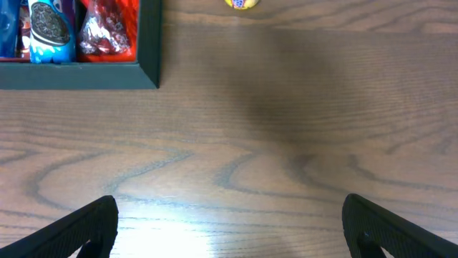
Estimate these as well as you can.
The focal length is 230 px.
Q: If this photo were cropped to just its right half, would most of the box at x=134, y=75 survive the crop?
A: No.
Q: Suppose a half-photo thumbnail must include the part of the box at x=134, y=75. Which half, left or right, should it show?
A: Left.
